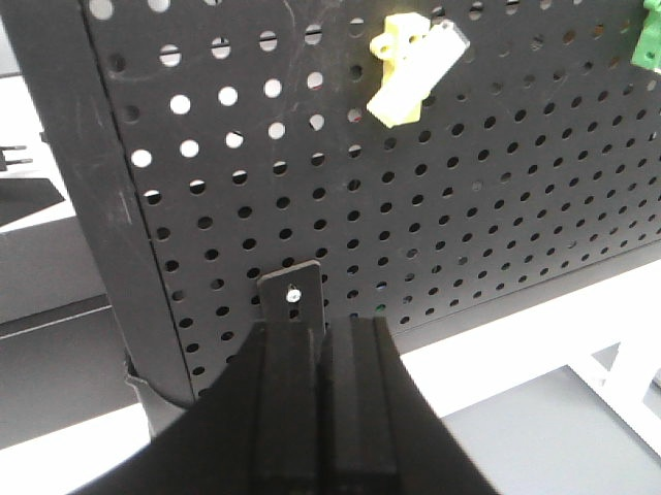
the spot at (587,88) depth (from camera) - 23.2cm.
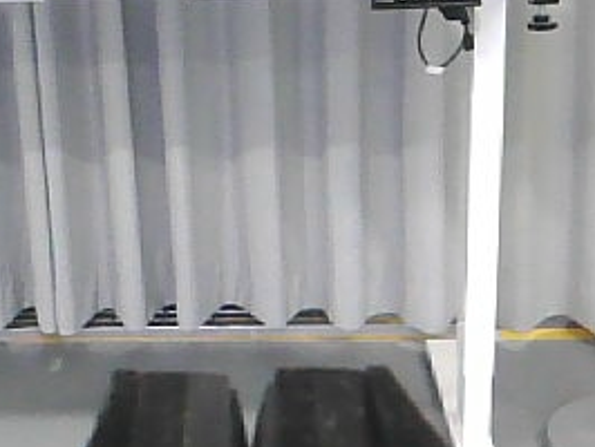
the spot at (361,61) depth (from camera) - 203.3cm.
